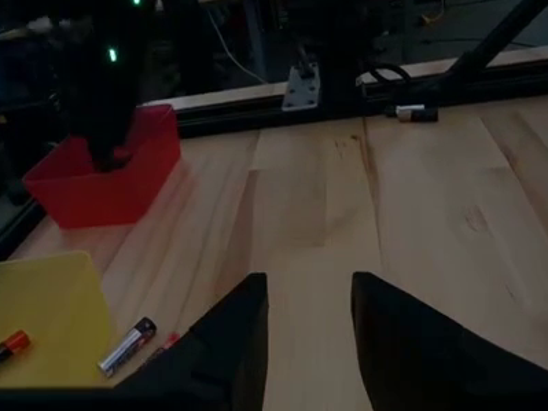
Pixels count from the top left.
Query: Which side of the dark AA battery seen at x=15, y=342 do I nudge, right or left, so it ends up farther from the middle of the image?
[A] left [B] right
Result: [B]
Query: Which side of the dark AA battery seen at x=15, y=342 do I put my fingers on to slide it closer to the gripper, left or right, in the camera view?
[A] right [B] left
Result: [B]
